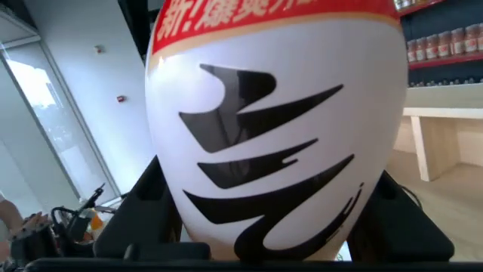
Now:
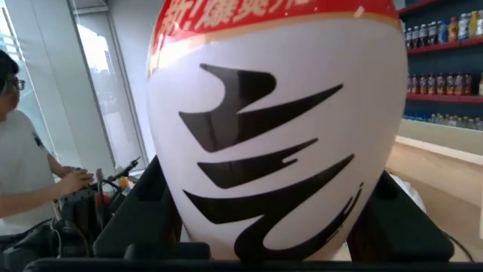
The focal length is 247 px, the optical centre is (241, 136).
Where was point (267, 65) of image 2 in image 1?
moved
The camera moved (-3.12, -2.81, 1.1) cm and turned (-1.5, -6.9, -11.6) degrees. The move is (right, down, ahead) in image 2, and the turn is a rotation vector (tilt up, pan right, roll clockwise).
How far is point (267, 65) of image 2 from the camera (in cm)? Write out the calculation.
In image 1: it moved, so can't triangulate
Depth: about 4.9 cm
